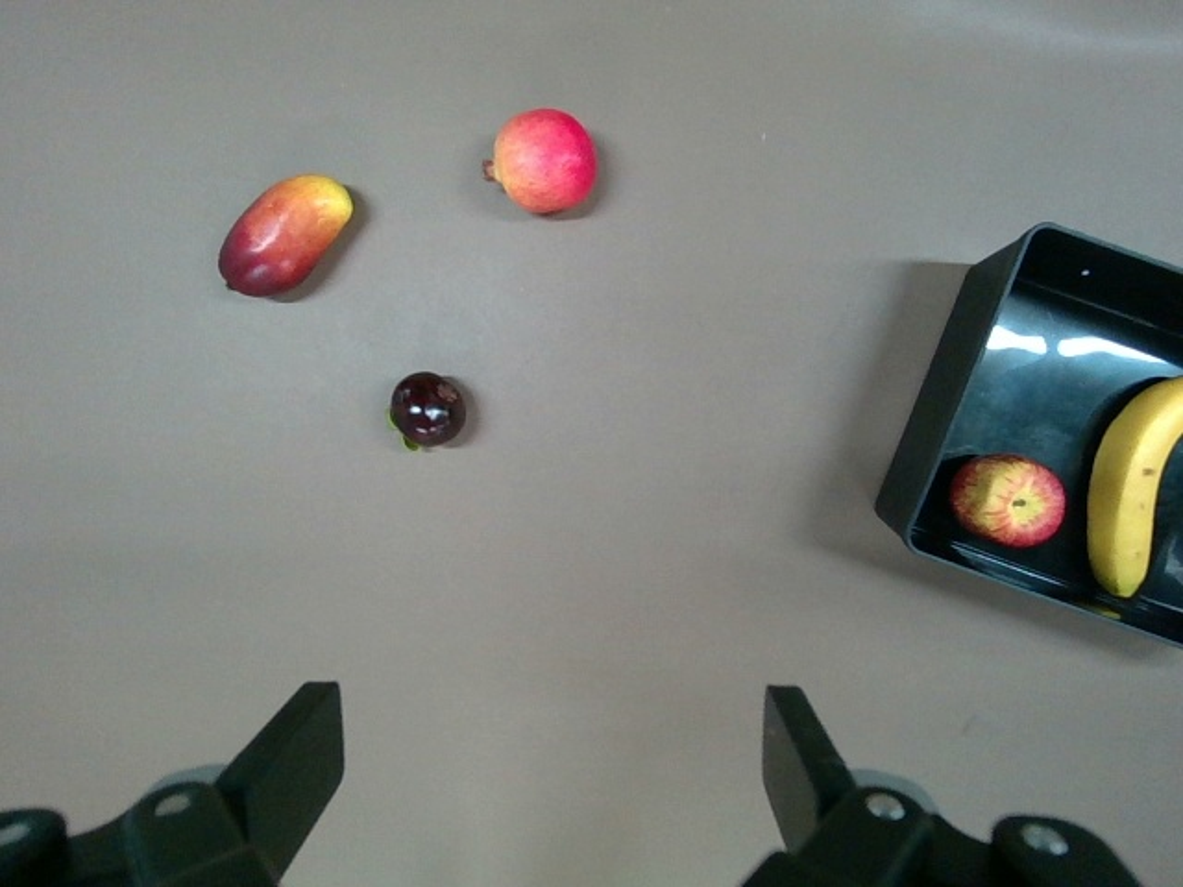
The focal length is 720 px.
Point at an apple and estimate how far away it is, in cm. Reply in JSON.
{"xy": [1008, 501], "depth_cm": 53.1}
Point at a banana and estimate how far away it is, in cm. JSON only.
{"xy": [1132, 490], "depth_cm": 54.5}
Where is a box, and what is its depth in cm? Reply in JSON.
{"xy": [962, 387], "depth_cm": 49.8}
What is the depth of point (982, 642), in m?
0.609
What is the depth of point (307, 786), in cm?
13.4
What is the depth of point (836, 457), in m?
0.601
